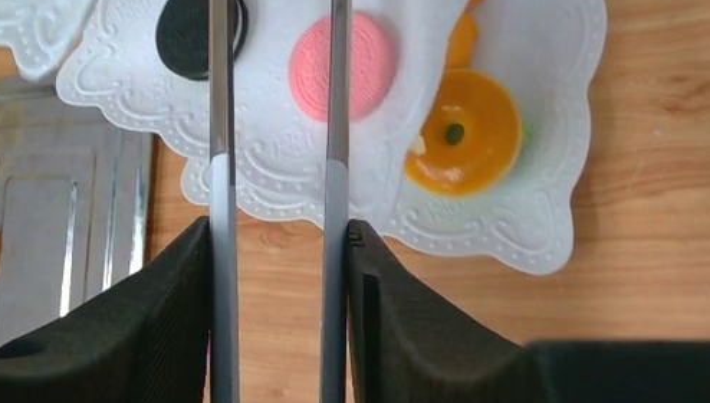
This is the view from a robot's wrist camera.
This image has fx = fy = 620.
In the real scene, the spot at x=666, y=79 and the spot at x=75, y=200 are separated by 41.8 centimetres, point to point.
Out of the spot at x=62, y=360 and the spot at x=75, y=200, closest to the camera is the spot at x=62, y=360.
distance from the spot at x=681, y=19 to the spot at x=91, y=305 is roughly 32.4 centimetres
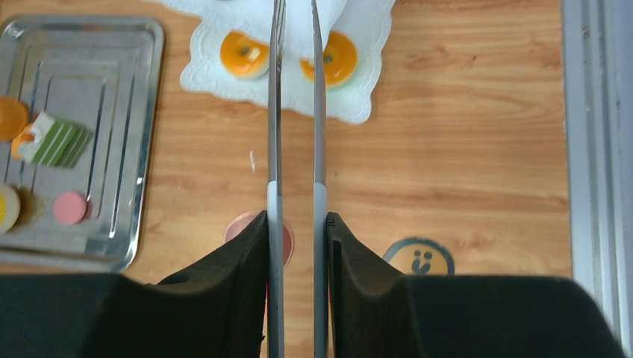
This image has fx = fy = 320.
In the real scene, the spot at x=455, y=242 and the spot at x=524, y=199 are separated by 9.4 centimetres, point to point.
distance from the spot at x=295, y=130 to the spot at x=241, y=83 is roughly 9.3 centimetres
